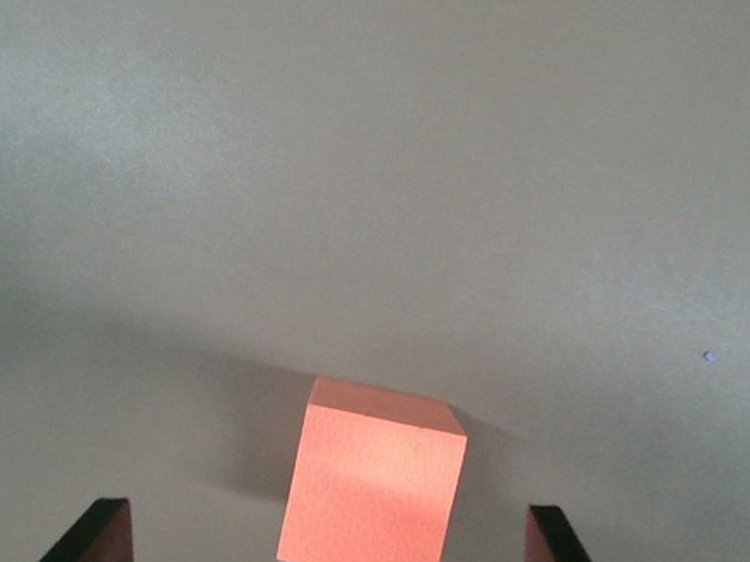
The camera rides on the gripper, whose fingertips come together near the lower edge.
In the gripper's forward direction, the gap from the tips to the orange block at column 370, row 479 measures 79 mm.
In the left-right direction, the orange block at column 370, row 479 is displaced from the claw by 10 mm to the right.
